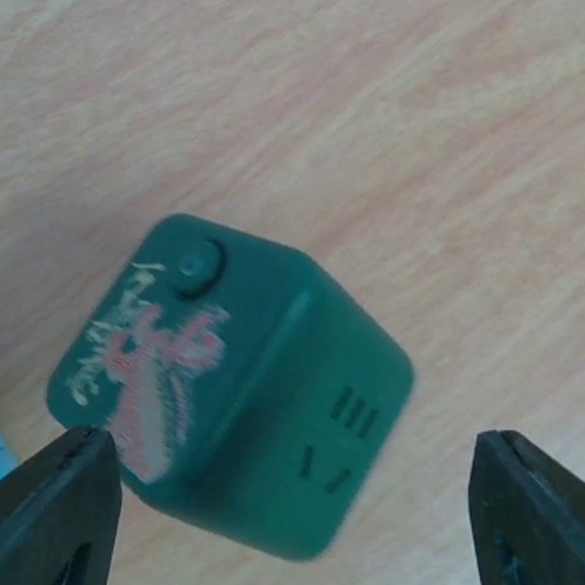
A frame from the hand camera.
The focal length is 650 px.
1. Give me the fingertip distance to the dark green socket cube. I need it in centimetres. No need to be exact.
3 centimetres
